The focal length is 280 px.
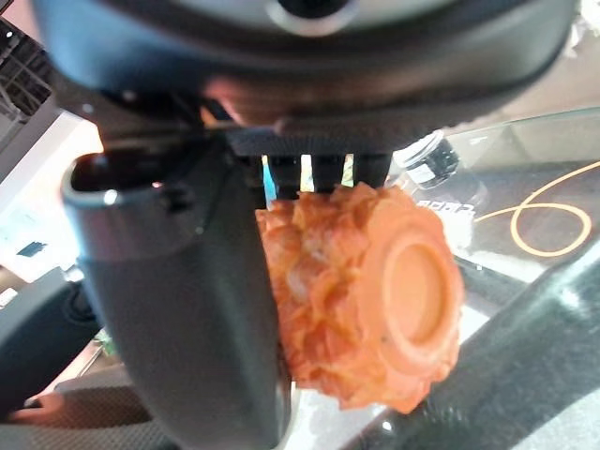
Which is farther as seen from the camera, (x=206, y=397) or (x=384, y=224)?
(x=384, y=224)

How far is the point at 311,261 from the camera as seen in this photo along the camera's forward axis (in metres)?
0.086

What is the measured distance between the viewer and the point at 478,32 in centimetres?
4.1

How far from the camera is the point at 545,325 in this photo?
0.647ft

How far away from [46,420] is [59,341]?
69mm

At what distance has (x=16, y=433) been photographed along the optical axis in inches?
4.36

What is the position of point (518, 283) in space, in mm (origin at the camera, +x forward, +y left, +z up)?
(238, -187, -42)

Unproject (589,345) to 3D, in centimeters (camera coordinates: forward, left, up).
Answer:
(17.1, -18.1, -6.9)

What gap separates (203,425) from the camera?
6.3cm

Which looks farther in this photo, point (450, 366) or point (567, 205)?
point (567, 205)

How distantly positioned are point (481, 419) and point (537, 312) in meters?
0.088

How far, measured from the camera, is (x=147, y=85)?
0.151ft

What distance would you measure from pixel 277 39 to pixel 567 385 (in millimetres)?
241

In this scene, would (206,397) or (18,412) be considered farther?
(18,412)

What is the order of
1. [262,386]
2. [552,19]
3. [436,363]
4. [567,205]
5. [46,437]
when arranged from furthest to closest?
[567,205]
[46,437]
[436,363]
[262,386]
[552,19]

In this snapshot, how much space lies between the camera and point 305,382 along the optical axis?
3.29 inches

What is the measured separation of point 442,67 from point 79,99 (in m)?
0.060

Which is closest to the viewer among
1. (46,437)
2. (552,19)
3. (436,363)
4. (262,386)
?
(552,19)

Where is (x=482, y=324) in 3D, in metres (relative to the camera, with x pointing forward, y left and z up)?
(0.238, -0.156, -0.077)

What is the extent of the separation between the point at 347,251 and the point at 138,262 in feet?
0.178

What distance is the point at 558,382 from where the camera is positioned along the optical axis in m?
0.172

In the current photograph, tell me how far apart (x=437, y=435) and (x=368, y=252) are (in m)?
0.199

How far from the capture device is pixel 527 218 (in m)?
0.276
